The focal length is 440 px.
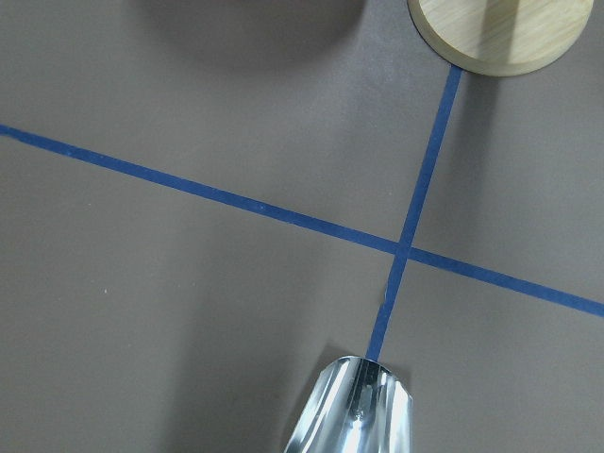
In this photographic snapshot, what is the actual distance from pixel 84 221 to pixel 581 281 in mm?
403

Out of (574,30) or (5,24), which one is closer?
(574,30)

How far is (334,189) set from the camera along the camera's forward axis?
1.162 feet

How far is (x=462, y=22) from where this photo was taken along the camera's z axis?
34.8cm

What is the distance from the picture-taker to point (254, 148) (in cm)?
35.9

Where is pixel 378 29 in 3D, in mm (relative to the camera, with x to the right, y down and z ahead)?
(64, -163, 364)

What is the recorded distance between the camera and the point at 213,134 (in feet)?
1.186

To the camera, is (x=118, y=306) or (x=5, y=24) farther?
(x=5, y=24)

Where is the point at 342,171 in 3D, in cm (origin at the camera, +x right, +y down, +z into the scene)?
(3.3, -4.4, 35.5)

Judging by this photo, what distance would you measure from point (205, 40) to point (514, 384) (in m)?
0.375

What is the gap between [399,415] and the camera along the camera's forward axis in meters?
0.321

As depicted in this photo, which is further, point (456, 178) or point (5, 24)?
point (5, 24)

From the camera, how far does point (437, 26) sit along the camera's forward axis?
0.349m

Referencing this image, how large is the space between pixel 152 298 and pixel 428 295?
222 mm

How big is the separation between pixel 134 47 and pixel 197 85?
65 mm

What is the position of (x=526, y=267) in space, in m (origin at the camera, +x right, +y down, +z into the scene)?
(0.177, 0.034, 0.344)

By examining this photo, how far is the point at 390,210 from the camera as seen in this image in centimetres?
35.1

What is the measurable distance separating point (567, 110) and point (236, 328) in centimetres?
32.1

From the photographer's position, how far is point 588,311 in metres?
0.339

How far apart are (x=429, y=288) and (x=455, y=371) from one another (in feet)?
0.219

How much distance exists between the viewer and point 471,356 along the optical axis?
34.0 centimetres
